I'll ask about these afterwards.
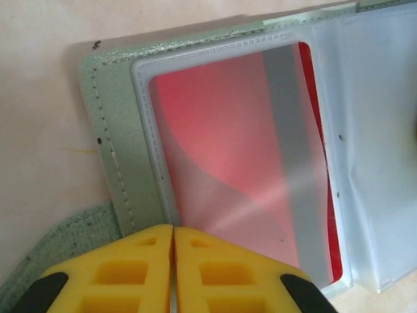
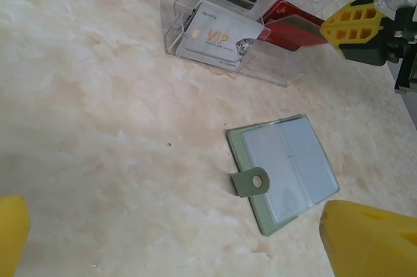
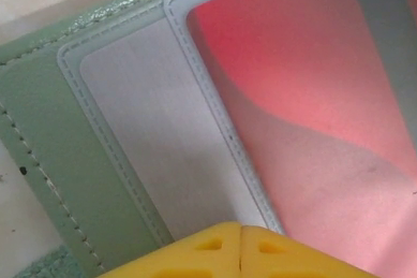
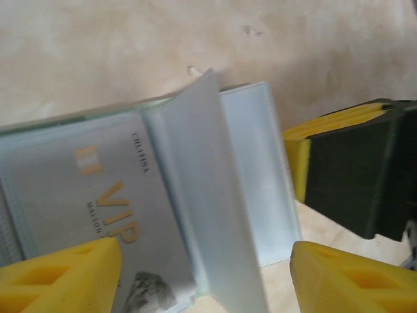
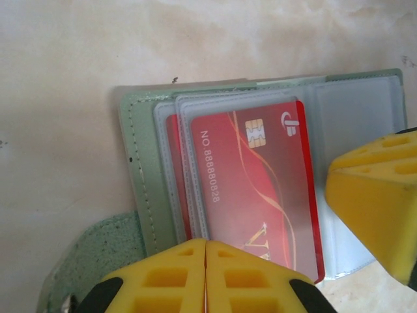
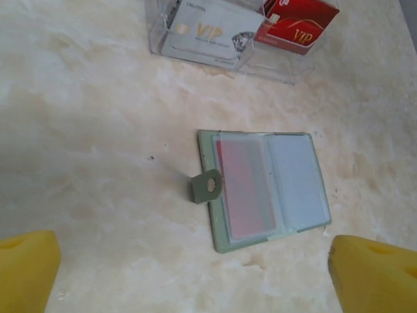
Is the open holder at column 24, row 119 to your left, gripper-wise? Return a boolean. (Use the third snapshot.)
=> true
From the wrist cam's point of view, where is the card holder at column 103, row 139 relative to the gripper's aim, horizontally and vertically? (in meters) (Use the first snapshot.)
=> 0.020 left, then 0.030 up
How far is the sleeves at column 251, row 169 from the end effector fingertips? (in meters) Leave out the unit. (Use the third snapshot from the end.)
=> 0.052
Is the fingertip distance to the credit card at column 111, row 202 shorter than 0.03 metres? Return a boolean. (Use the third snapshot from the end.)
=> false
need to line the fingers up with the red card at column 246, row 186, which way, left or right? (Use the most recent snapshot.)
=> right
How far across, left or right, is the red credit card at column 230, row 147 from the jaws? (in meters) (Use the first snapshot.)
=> 0.017 right
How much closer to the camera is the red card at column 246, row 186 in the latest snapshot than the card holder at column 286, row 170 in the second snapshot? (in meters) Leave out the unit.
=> 0.051
